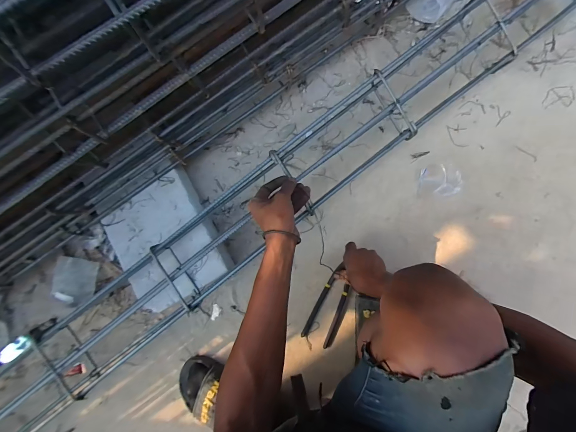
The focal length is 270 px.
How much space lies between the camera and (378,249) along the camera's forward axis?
2.013 ft

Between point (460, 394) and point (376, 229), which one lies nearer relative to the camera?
point (460, 394)

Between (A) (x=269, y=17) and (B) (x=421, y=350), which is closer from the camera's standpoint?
(B) (x=421, y=350)

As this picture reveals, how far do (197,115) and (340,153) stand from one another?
332 millimetres

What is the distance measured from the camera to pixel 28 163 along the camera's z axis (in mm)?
387

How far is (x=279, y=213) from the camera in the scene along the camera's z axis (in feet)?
1.303

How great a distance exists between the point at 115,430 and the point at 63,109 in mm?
666

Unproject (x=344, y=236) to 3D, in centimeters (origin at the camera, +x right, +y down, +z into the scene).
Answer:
(13.0, 4.6, 62.0)

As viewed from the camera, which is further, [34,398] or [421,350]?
[34,398]

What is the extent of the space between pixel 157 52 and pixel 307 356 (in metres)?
0.594

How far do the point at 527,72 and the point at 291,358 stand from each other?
2.790 ft

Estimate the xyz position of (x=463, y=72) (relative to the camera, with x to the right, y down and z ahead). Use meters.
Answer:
(0.419, -0.343, 0.642)

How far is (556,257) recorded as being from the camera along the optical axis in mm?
575

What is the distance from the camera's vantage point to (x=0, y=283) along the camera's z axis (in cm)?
54.1

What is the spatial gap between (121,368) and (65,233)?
0.323 m

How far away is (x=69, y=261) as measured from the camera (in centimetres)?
63.1

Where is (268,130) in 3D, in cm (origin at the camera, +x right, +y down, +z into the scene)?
(-4.9, -21.0, 66.1)

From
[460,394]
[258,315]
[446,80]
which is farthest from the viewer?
[446,80]

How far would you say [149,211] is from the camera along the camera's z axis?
0.566 m

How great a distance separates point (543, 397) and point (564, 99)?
710 mm

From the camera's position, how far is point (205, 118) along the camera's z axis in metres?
0.505

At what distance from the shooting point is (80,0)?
1.346 ft

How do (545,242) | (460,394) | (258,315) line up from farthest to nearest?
(545,242) → (258,315) → (460,394)
